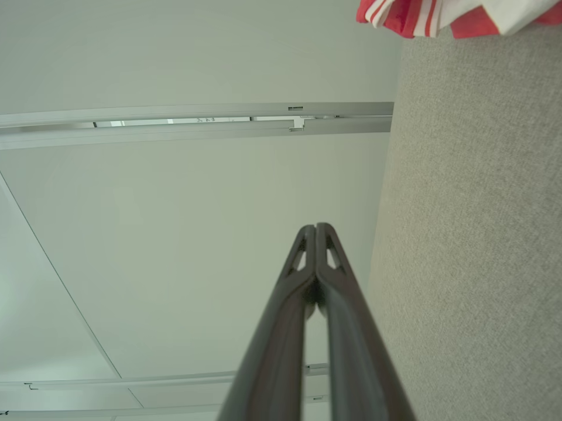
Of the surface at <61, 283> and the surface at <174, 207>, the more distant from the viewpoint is the surface at <61, 283>.
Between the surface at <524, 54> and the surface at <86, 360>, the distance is 144.0 cm.
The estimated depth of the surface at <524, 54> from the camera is 13.5 cm.
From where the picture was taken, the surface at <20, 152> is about 69.6 cm away.
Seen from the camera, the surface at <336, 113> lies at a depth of 63.2 cm.
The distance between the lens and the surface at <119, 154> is 69.1 cm.
